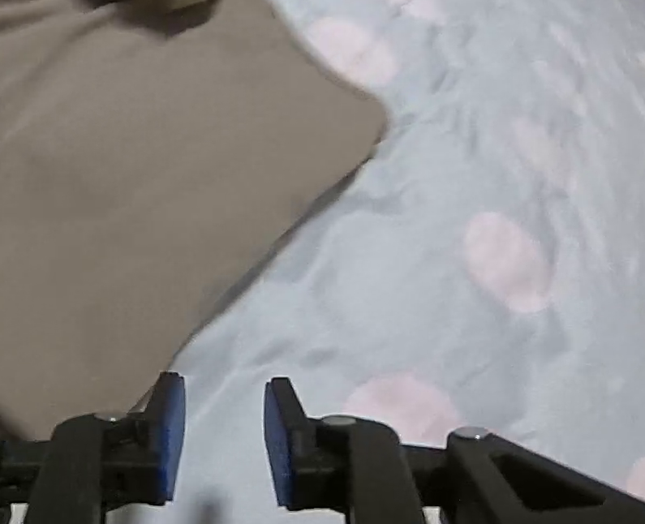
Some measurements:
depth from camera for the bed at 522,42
Approx. 58.1 centimeters

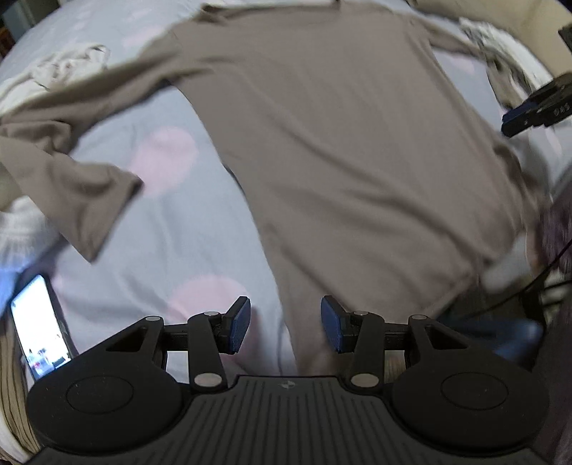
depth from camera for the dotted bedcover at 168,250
Approx. 19.1 centimeters

